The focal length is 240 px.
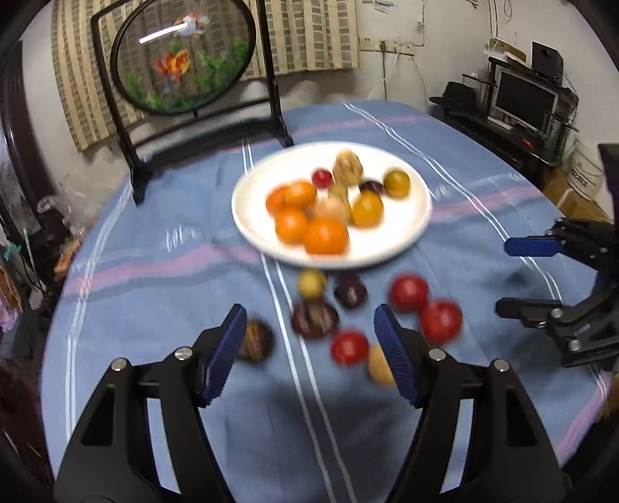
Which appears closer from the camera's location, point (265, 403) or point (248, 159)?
point (265, 403)

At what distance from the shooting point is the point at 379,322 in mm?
102

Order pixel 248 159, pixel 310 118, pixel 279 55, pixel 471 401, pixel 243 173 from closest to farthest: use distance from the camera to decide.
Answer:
pixel 471 401
pixel 243 173
pixel 248 159
pixel 310 118
pixel 279 55

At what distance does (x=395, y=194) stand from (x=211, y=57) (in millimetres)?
430

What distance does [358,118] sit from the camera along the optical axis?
1.711 ft

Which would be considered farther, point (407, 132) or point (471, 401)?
point (407, 132)

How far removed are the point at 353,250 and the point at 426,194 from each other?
0.123 m

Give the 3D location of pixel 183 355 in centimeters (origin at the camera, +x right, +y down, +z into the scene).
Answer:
(-4.4, 3.9, 6.9)

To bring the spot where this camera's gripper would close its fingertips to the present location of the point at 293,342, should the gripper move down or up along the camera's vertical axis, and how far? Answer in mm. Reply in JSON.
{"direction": "down", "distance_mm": 51}

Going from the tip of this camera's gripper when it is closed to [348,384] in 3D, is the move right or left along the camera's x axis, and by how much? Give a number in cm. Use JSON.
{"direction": "right", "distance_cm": 3.2}

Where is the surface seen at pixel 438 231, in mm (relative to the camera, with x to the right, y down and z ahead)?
(162, -17, 266)

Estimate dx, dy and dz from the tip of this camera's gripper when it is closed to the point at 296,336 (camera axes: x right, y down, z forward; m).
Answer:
(-0.011, 0.047, 0.071)

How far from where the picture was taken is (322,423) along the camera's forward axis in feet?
0.472

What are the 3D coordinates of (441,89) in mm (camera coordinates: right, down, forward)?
(809, -950, 1056)

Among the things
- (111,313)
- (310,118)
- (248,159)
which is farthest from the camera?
(310,118)

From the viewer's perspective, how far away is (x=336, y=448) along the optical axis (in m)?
0.127

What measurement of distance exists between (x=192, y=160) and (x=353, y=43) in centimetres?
85.5

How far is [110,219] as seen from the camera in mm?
354

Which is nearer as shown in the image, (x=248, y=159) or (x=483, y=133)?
(x=248, y=159)

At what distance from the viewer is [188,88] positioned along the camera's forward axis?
0.353 metres

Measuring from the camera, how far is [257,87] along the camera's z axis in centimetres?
91.2

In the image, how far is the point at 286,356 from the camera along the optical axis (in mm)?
189

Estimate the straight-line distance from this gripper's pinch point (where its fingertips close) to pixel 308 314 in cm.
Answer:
6.9

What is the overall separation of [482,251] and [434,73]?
136.8cm

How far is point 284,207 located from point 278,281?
0.299ft

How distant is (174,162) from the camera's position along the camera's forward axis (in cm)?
44.4

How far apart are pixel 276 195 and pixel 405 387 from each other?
0.251m
